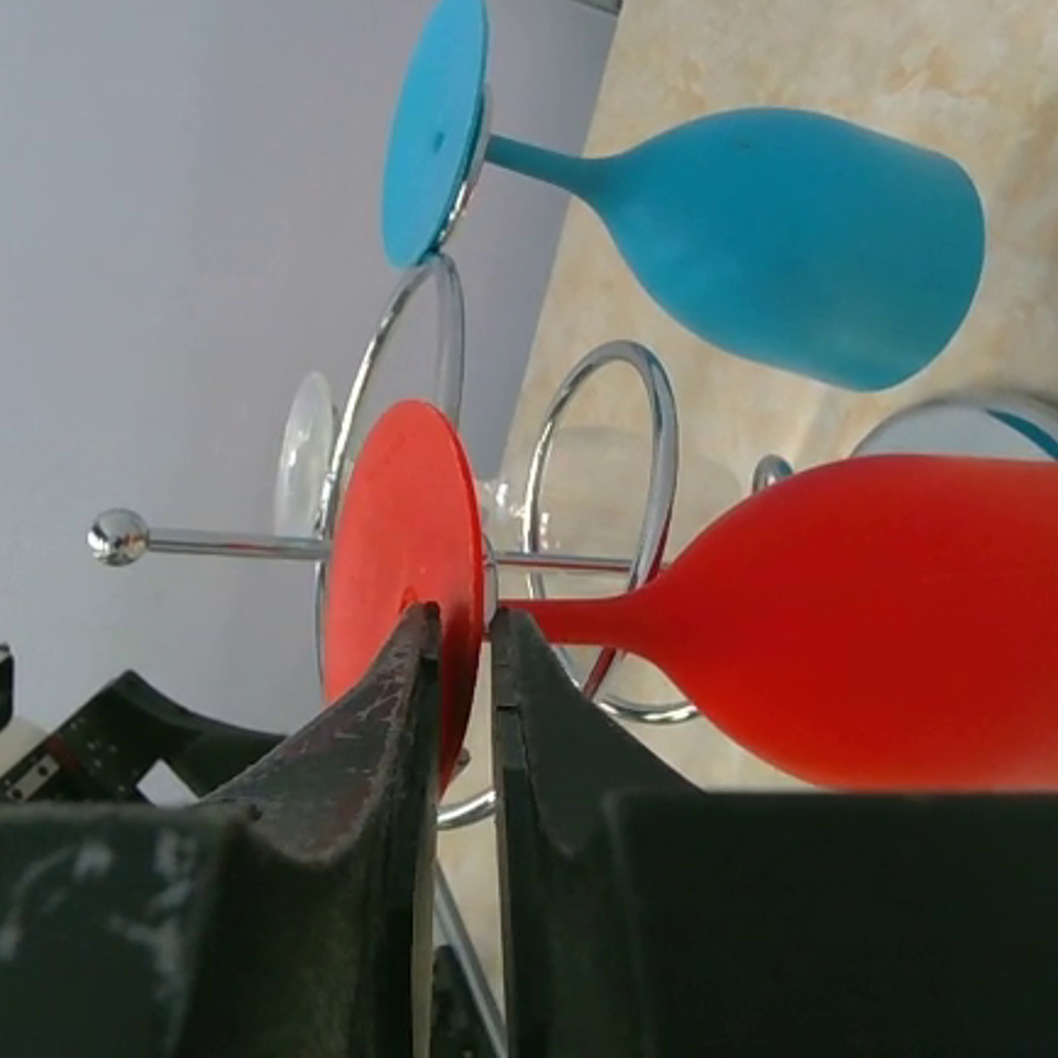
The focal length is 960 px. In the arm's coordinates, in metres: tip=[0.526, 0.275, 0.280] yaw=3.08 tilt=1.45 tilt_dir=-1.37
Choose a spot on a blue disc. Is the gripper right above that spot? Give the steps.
Blue disc: at (438, 118)
Spot straight below the gripper: (607, 626)
Offset right in the image ~ -0.036 m
Offset up in the image ~ 0.132 m
Image right, in the arm's axes = (cos(yaw), sin(yaw)) = (cos(3.08), sin(3.08)) = (-0.998, 0.062)
Image up, in the arm's axes = (-sin(yaw), cos(yaw)) = (-0.062, -0.998)
Move = offset right * image right + offset up * image up = -0.036 * (-0.998, 0.062) + 0.132 * (-0.062, -0.998) = (0.028, -0.134) m
New position = tip + move = (0.526, 0.275) + (0.028, -0.134) = (0.554, 0.141) m
Distance to move = sqrt(0.028**2 + (-0.134)**2) = 0.137 m
Lined up (within 0.02 m)? 0.137 >= 0.02, so no
